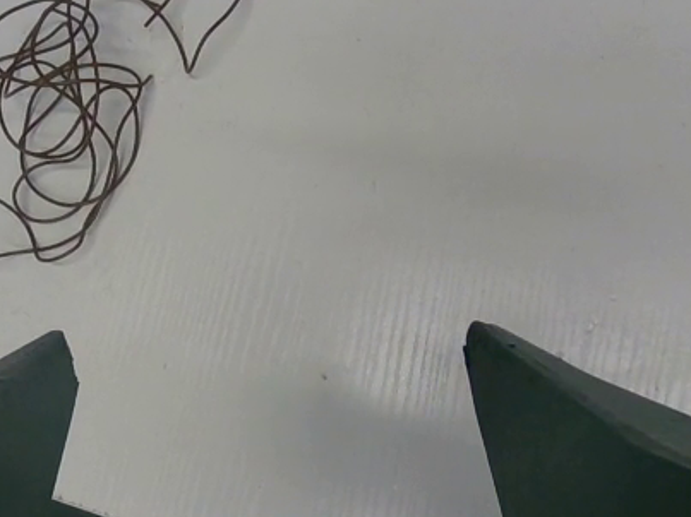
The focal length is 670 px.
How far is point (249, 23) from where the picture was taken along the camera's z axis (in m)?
0.31

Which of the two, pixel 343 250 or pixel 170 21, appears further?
pixel 170 21

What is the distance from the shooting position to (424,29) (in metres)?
0.29

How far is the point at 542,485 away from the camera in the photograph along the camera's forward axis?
11.2 cm

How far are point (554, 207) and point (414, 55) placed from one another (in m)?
0.09

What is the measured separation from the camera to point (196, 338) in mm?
291

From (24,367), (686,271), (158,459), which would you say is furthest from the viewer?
(158,459)

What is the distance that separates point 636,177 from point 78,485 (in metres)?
0.27

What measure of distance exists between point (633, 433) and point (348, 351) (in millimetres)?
192

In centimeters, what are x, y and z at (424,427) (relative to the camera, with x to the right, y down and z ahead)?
(3.0, 6.6, 26.6)

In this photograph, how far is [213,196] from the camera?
30.1 cm

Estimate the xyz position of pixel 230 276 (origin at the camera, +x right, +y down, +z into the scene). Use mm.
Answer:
(-51, 8, 293)

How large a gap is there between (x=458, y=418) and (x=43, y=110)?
9.86 inches

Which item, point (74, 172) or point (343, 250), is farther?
point (74, 172)

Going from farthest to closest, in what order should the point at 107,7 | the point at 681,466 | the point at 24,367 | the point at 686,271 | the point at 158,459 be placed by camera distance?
the point at 107,7 > the point at 158,459 > the point at 686,271 > the point at 24,367 > the point at 681,466

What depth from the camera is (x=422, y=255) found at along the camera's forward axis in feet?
0.91

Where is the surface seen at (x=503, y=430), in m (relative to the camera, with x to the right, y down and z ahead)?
(0.030, 0.033, 0.131)

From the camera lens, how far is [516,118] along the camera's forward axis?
280 mm

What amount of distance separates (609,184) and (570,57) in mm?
55

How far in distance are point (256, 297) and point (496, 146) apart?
0.387ft

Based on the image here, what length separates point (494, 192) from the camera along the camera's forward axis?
0.908ft

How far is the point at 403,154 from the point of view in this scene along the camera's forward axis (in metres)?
0.29
